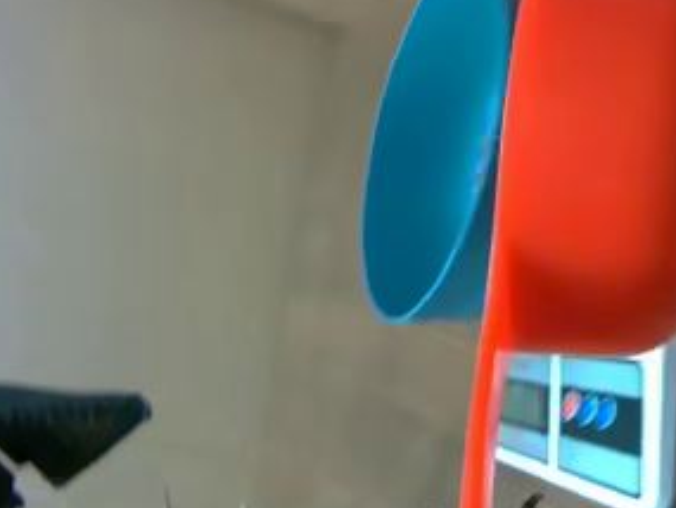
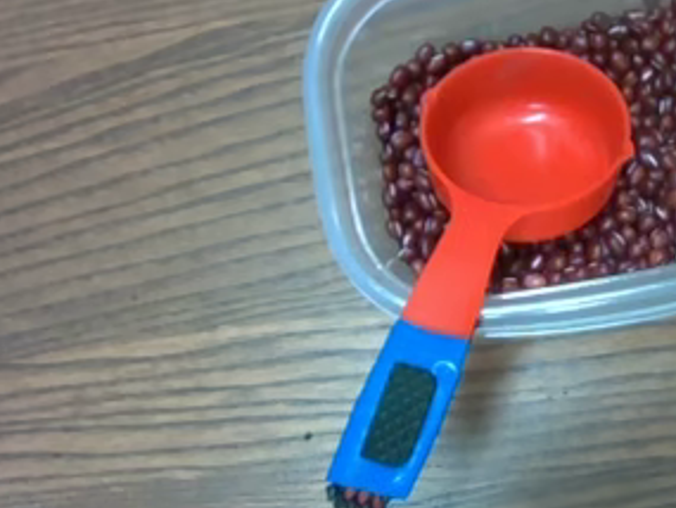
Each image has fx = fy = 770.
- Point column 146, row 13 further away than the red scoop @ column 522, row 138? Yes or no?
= Yes.
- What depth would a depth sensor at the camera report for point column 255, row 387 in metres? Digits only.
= 0.303
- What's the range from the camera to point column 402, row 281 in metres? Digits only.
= 0.223
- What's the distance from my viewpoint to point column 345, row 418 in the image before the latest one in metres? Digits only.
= 0.737
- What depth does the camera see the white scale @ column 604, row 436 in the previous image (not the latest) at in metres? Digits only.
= 0.311
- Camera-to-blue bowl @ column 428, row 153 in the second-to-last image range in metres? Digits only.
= 0.426
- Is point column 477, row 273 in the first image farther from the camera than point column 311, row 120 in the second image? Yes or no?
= Yes.
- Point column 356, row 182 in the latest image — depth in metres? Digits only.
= 0.237
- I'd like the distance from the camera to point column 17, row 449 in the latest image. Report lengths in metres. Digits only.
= 0.326
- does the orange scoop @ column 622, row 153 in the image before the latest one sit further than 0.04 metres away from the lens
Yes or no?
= Yes.
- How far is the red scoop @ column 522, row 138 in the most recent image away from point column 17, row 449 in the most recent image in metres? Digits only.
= 0.229
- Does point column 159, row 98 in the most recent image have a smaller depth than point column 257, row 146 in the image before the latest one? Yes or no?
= Yes.
